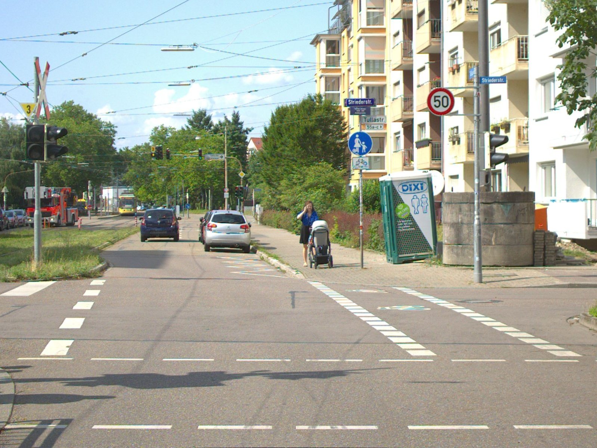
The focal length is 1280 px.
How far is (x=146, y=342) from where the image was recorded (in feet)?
46.1

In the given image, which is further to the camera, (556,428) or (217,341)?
(217,341)

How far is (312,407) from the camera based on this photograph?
9.41 metres

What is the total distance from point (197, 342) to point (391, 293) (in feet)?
30.3

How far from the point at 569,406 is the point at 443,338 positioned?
526cm

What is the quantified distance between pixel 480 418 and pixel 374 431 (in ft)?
3.19

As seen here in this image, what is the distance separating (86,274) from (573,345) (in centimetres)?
1413

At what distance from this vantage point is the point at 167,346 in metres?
13.8

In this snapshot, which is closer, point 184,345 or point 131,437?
point 131,437

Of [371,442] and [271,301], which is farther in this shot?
[271,301]

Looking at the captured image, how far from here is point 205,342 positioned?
14.2 m

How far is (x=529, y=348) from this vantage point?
13777 millimetres

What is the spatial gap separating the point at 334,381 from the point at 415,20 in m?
59.9

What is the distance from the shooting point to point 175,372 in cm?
1149

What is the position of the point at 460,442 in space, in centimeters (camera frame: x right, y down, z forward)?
(102, 137, 805)

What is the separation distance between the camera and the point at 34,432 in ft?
27.5

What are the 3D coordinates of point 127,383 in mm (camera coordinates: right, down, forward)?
(-1447, 1344, 10801)

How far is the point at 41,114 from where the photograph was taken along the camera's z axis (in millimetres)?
26814

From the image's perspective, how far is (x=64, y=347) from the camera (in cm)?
1349

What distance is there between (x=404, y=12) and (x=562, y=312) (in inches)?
2032

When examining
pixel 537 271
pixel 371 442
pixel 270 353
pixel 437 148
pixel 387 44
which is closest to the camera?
pixel 371 442

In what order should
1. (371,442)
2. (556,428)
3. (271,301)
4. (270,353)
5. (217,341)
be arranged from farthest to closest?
(271,301)
(217,341)
(270,353)
(556,428)
(371,442)

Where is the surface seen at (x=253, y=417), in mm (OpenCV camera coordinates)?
(-319, 1352, 8994)
